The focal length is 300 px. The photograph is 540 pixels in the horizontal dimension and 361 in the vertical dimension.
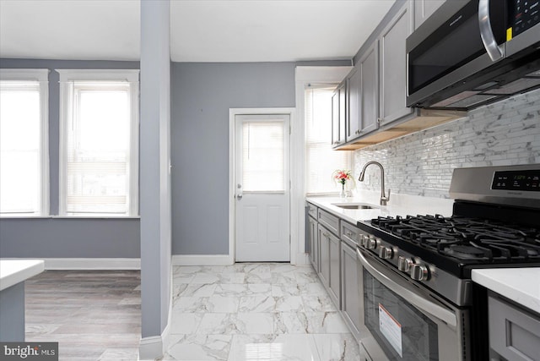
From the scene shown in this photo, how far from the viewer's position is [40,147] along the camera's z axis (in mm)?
4051

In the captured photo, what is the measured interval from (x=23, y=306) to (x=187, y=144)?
342 cm

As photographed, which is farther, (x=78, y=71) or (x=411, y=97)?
(x=78, y=71)

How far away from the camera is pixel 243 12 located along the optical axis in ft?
9.73

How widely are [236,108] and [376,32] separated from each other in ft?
6.40

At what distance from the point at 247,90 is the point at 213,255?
7.68 feet

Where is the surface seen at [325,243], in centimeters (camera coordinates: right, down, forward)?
(53, 61, 292)

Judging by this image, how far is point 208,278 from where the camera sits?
11.9ft

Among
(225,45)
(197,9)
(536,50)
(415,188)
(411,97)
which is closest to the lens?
(536,50)

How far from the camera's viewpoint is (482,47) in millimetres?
1152

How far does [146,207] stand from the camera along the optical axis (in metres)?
1.99

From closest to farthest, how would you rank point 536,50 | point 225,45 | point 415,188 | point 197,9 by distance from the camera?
point 536,50, point 415,188, point 197,9, point 225,45

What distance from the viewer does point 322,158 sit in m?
4.20

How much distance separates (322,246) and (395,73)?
174cm

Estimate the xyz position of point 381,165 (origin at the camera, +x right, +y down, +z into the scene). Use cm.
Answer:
(107, -15, 289)

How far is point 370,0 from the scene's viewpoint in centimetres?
281

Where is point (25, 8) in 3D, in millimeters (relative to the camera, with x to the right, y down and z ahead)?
(-2402, -1684, 2965)

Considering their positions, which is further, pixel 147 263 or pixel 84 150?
pixel 84 150

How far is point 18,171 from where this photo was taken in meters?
4.06

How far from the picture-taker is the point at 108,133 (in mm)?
4074

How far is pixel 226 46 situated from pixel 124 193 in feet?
7.74

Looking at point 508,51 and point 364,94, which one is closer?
point 508,51

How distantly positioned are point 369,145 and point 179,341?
276cm
